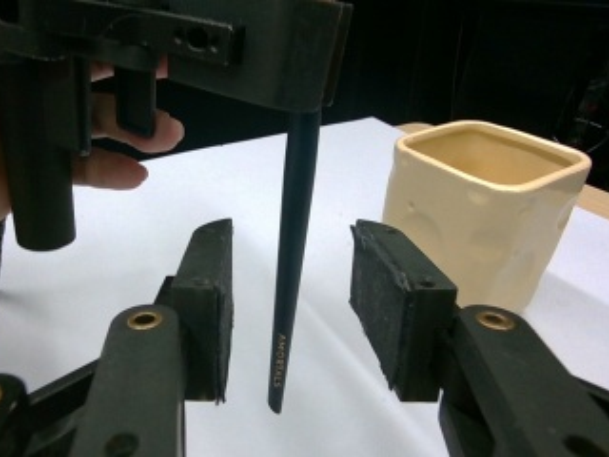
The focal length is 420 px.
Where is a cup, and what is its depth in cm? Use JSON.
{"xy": [518, 170], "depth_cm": 25.2}
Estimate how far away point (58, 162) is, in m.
0.161
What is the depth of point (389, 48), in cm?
122.8
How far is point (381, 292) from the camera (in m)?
0.085
